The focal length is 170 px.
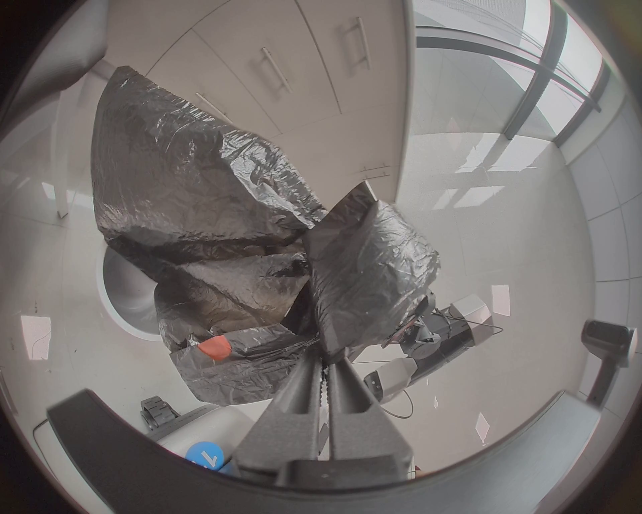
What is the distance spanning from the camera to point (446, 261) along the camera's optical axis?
3.173ft

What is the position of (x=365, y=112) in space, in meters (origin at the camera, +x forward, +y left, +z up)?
(0.459, -0.147, 0.481)

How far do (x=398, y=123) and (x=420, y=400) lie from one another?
61.40 inches

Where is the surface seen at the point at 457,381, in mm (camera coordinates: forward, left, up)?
(812, -925, -840)

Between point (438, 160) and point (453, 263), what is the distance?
0.792 m

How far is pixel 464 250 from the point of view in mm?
932

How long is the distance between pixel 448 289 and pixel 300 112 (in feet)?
3.971

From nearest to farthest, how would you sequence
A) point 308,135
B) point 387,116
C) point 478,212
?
1. point 387,116
2. point 308,135
3. point 478,212

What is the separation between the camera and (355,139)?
588mm

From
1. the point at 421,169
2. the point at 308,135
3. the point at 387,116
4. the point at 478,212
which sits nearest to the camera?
the point at 387,116

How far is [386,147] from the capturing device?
62.9cm

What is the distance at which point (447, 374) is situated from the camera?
847mm

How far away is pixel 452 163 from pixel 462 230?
539 mm

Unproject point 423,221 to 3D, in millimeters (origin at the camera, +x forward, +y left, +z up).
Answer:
(1051, -691, 242)

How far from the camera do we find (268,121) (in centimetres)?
47.5

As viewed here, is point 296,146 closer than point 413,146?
Yes

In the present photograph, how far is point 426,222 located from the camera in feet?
3.423

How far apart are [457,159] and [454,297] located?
1.032m

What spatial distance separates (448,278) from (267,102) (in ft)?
4.174

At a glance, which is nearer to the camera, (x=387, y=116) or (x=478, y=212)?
(x=387, y=116)

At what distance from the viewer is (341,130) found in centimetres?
54.2

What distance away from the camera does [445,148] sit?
3.436 ft

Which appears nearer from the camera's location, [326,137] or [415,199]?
[326,137]
